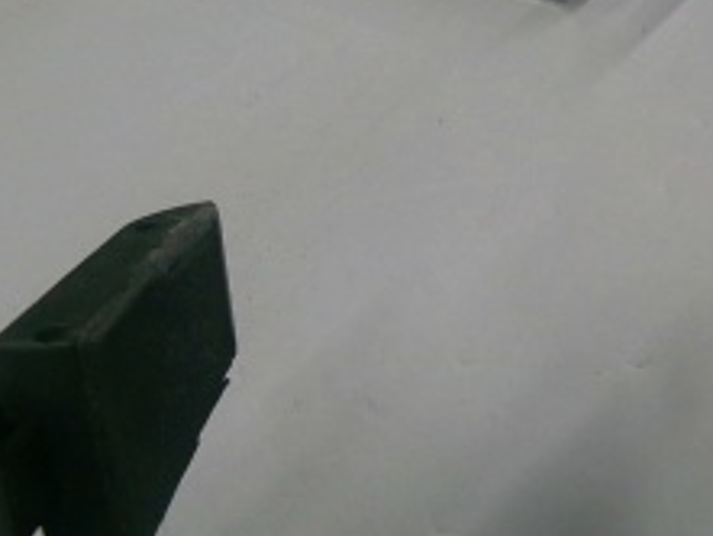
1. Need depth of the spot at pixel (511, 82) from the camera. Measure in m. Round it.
0.20 meters.
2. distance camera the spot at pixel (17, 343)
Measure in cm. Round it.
7 centimeters.
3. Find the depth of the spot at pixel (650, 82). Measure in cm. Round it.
18 centimeters.
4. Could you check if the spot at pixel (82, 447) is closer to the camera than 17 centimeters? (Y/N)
Y.
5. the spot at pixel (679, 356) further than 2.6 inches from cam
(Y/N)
Y.
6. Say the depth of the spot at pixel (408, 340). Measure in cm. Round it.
16 centimeters.
